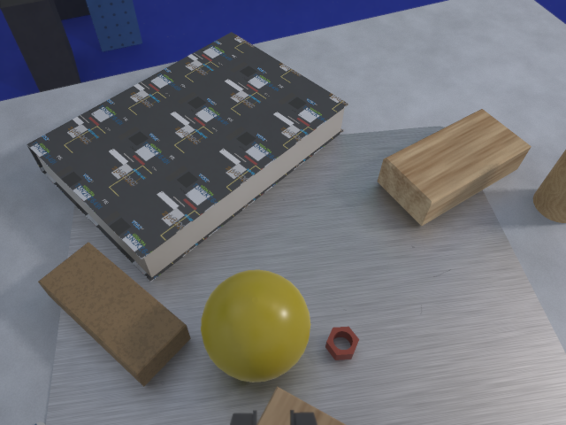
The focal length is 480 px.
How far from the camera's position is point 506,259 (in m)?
0.314

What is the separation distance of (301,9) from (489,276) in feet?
6.729

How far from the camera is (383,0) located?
2192mm

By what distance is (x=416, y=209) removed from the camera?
32.2 centimetres

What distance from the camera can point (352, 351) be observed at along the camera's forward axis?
0.873 ft

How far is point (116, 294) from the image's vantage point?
270 millimetres

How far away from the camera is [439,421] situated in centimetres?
25.4

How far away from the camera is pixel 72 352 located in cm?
27.0

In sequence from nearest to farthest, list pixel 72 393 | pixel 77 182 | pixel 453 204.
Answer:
pixel 72 393 → pixel 77 182 → pixel 453 204

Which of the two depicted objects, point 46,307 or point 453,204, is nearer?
point 46,307

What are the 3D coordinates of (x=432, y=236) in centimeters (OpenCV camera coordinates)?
(9.9, 1.6, 32.3)

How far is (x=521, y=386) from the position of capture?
265mm

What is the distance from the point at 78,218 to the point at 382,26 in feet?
1.088

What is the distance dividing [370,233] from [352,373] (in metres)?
0.096

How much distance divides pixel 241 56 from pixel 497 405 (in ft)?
0.990

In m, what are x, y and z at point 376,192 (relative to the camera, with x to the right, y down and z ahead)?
(0.066, -0.014, 0.345)

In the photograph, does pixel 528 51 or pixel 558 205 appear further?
pixel 528 51

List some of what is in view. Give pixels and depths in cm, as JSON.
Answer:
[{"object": "box", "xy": [116, 312], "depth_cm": 26.4}, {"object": "nut", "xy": [346, 335], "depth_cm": 27.5}, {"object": "ball", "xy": [256, 326], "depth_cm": 22.5}, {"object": "block", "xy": [451, 165], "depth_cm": 32.6}, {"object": "book", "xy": [187, 149], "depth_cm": 32.7}]
